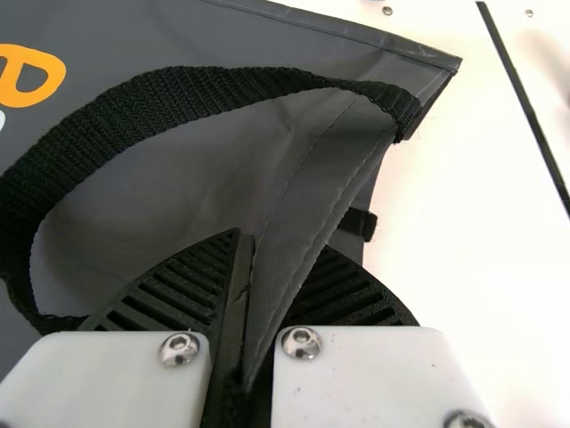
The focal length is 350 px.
Prompt: Taking 60 cm as the threshold, is the surface at [424, 196] beyond it from the camera? (yes/no)
Response: no

Prompt: Work out which of the surface at [402, 229] and the surface at [494, 46] is closer to the camera.
Response: the surface at [402, 229]

Prompt: From this vantage point, how far off is the surface at [501, 228] (cm)?
Response: 39.7 cm

Prompt: Find the depth of the surface at [562, 213]. Use cm.
Response: 42.6 cm

Prompt: Let me know the depth of the surface at [515, 216]. Use cm.
Response: 40.7 cm

Prompt: How far is the surface at [373, 19] from where the picture was taken (cm)?
Response: 43.9 cm

Prompt: How far off is the surface at [402, 229] from the surface at [515, 216] (cm)?
Response: 15.4 cm

